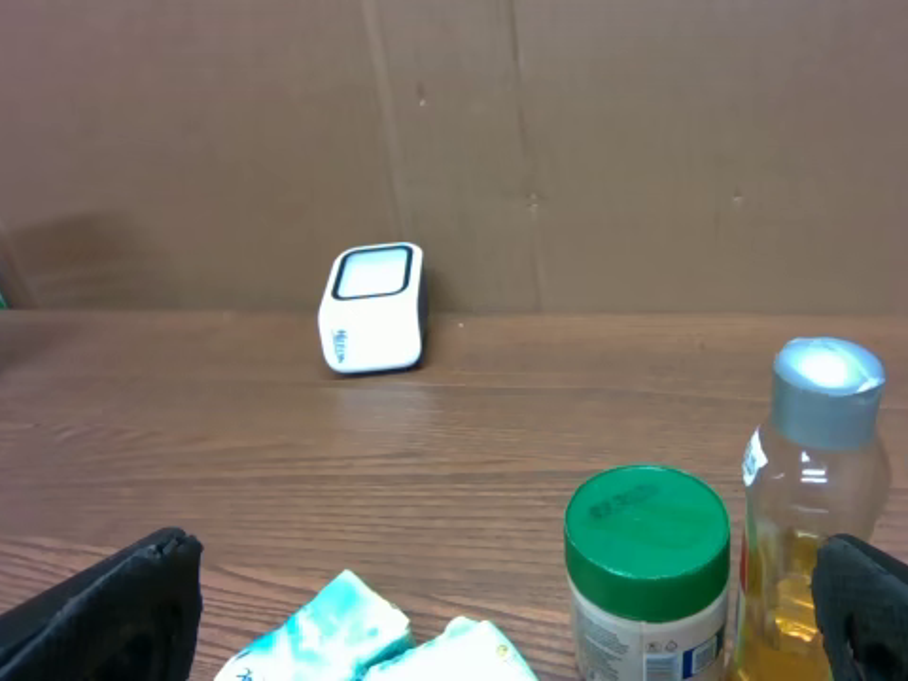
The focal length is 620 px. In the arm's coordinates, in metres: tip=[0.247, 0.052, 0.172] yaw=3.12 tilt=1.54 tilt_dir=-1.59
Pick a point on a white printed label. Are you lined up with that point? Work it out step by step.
White printed label: at (755, 456)
Where the gripper would land if lowered vertically: below the picture
Error right in the picture ~ 0.073 m
Error up in the picture ~ 0.098 m
Picture right, in the arm's axes = (cos(yaw), sin(yaw)) = (cos(3.12), sin(3.12)) = (-1.000, 0.022)
Picture up, in the arm's axes = (-sin(yaw), cos(yaw)) = (-0.022, -1.000)
Move = error right * picture right + error up * picture up = 0.073 * (-1.000, 0.022) + 0.098 * (-0.022, -1.000) = (-0.075, -0.096) m
New position = tip + move = (0.247, 0.052) + (-0.075, -0.096) = (0.172, -0.044) m
Length of the move = sqrt((-0.075)**2 + (-0.096)**2) = 0.122 m
Lined up (within 0.02 m)? 0.122 >= 0.02, so no
